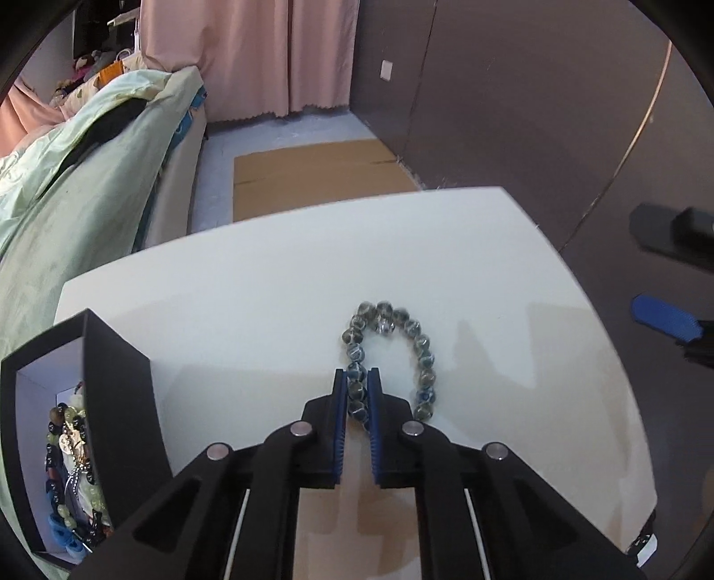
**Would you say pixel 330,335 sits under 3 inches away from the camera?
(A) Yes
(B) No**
(B)

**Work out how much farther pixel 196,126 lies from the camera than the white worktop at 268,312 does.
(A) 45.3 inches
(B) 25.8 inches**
(B)

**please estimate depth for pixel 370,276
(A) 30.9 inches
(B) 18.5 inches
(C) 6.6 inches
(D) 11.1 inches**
(C)

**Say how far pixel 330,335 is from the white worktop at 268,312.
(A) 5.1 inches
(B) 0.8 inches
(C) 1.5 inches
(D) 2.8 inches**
(C)

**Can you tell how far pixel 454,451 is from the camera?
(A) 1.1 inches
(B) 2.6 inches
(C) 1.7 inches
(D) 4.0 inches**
(B)

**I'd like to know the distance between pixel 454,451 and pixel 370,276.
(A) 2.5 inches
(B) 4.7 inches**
(B)

